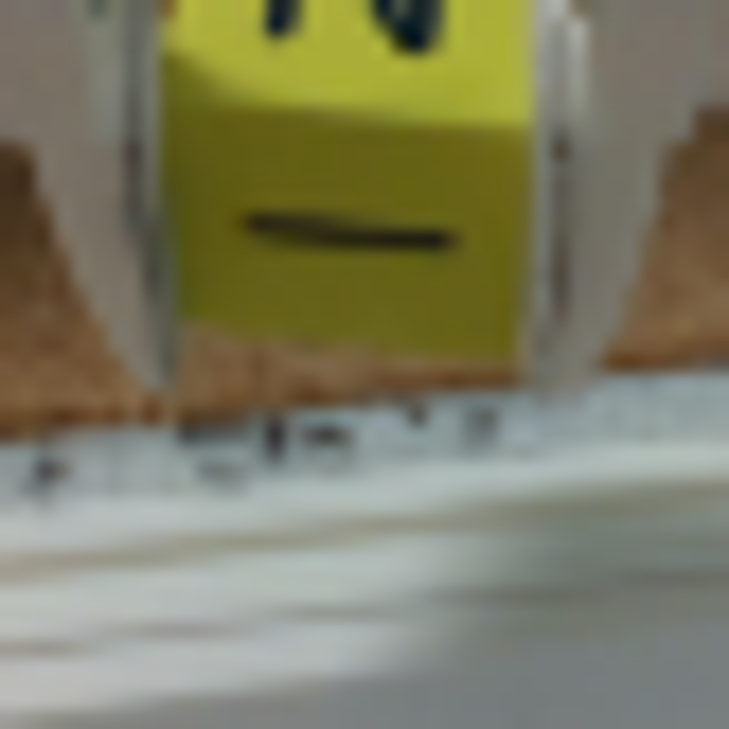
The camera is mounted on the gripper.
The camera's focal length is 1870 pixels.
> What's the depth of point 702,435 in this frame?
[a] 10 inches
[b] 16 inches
[a] 10 inches
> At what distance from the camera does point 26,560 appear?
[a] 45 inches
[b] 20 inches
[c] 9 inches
[c] 9 inches
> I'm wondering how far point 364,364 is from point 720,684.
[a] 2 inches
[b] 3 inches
[b] 3 inches
